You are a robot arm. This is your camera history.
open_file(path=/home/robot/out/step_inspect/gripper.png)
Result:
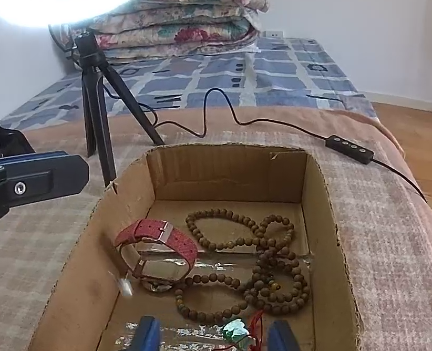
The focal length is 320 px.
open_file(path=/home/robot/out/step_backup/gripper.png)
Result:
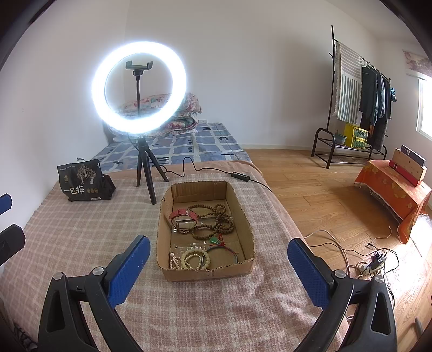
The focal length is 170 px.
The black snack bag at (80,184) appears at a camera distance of 0.444 meters.
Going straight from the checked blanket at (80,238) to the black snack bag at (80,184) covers 0.221 meters.
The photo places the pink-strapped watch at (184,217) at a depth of 0.383 meters.
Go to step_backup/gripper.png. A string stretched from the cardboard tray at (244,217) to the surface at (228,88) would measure 1.573 meters.
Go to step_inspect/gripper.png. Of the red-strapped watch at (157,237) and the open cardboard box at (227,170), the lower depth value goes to the red-strapped watch.
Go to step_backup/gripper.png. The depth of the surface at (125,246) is 0.332 meters.
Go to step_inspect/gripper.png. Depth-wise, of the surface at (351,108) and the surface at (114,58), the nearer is the surface at (351,108).
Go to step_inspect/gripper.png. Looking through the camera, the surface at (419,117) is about 1.415 meters away.
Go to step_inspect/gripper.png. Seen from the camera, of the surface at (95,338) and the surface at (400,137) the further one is the surface at (400,137).
